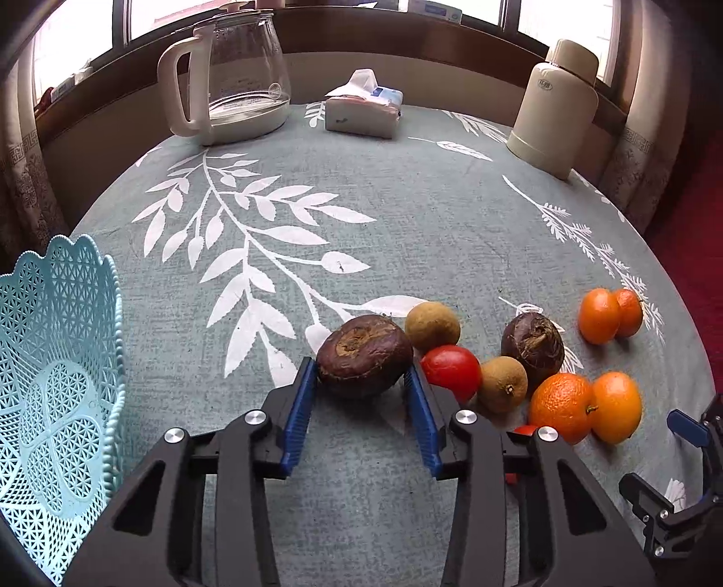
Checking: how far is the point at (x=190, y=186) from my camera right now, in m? 0.215 m.
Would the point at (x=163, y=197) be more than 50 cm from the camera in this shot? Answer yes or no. No.
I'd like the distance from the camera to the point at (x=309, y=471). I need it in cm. 9.8 cm.
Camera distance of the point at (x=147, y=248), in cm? 16.5 cm.
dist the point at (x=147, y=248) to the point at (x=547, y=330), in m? 0.270 m.
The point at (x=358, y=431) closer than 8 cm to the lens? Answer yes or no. No.
